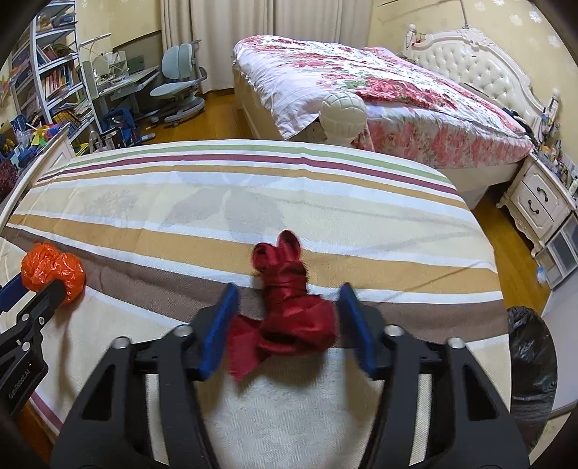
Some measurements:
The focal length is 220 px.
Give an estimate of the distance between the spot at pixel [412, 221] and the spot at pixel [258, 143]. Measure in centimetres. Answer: About 17.3 centimetres.
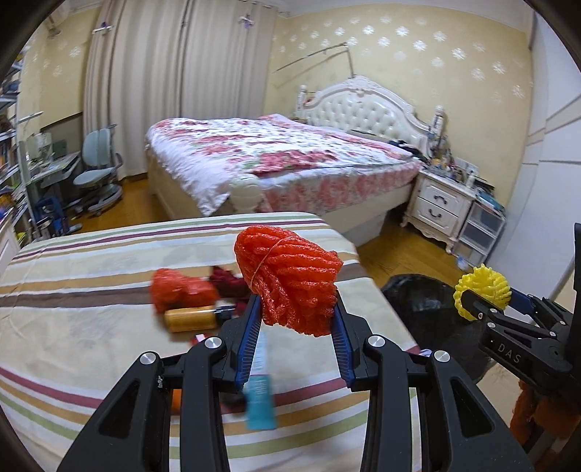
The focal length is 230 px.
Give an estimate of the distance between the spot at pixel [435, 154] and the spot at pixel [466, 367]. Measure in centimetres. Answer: About 204.3 centimetres.
